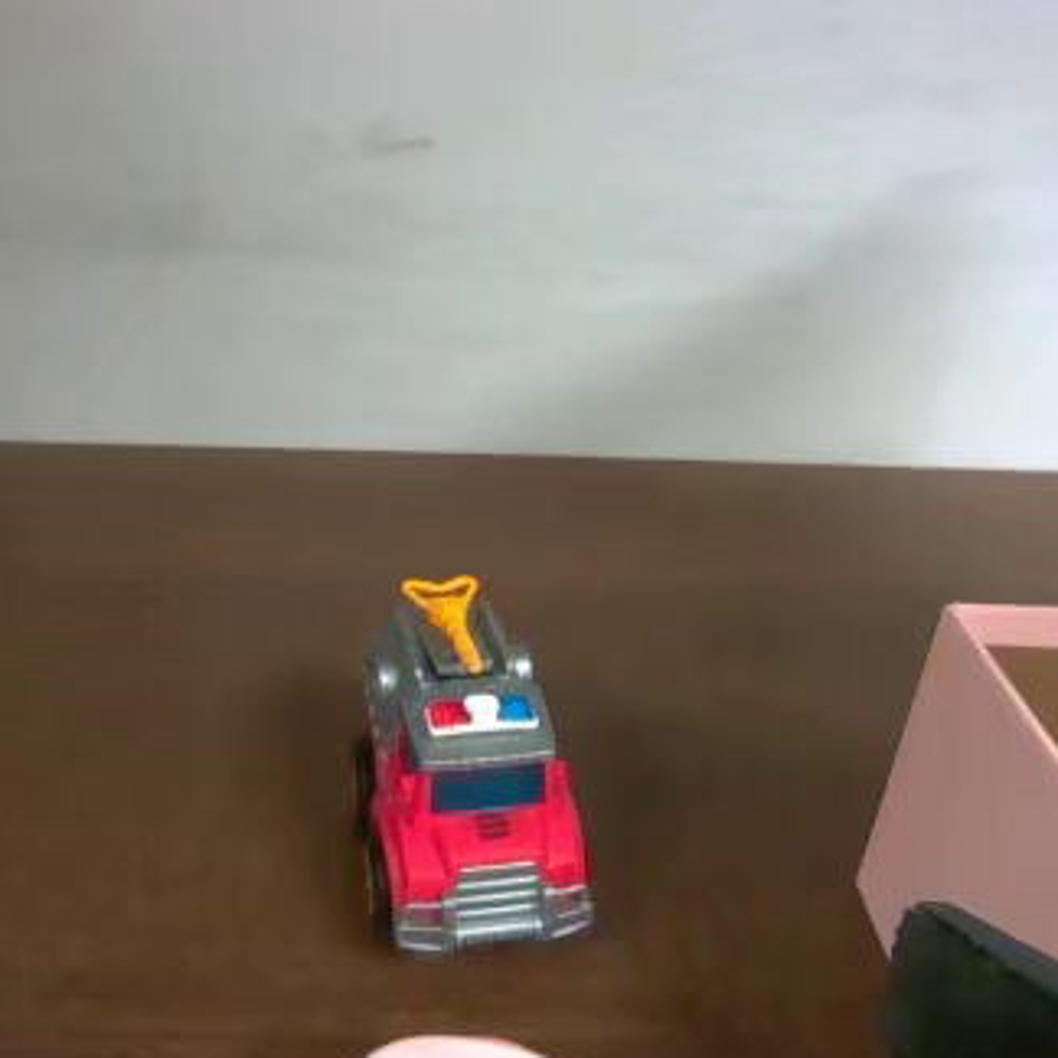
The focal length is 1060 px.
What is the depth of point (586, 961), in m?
0.302
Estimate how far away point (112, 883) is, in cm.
32.7
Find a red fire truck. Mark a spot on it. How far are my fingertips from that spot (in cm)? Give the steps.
Where the fingertips would meet: at (382, 965), depth ≈ 9.5 cm
Red fire truck: at (465, 811), depth ≈ 29.7 cm
Forward = object depth - fingertip depth = 29.7 - 9.5 = 20.2 cm
Right of the fingertips ≈ 2.1 cm
Down from the fingertips ≈ 2.8 cm
Straight-line distance = √(forward² + right² + down²) = √(20.2² + 2.1² + 2.8²) = 20.5 cm
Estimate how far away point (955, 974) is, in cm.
8.5
